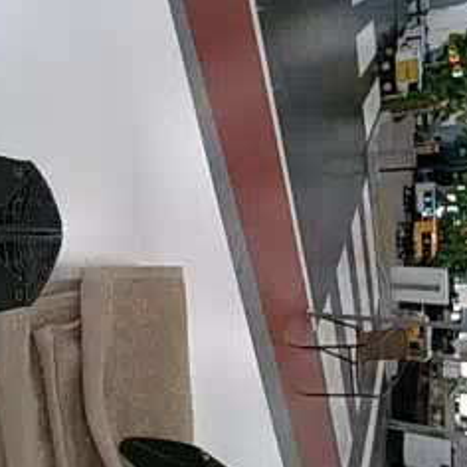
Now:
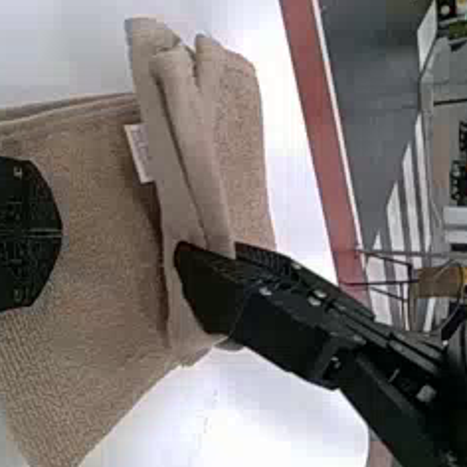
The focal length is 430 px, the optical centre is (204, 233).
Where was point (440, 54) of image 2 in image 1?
[384, 125]
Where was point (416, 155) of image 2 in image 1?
[364, 218]
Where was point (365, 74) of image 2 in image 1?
[315, 145]
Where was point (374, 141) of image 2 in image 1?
[324, 206]
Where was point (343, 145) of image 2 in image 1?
[294, 211]
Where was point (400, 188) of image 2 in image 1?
[349, 251]
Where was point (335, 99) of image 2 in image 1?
[287, 169]
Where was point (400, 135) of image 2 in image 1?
[349, 199]
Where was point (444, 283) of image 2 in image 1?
[390, 346]
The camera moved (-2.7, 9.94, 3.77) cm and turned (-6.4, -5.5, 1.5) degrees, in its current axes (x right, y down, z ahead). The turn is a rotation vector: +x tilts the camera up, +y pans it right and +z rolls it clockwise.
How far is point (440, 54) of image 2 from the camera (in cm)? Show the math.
Match in image 1: (384, 125)
Lens distortion: small
Corrected for the turn = (384, 125) rotated by (6.4, 5.5, -1.5) degrees = (439, 60)
Shift in y = 60 − 54 = 6 px, too small to triangulate
Depth ≈ 717.9 cm
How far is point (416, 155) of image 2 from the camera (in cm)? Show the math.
Match in image 1: (364, 218)
Lens distortion: small
Corrected for the turn = (364, 218) rotated by (6.4, 5.5, -1.5) degrees = (414, 163)
Shift in y = 163 − 155 = 8 px, too small to triangulate
Depth ≈ 582.4 cm
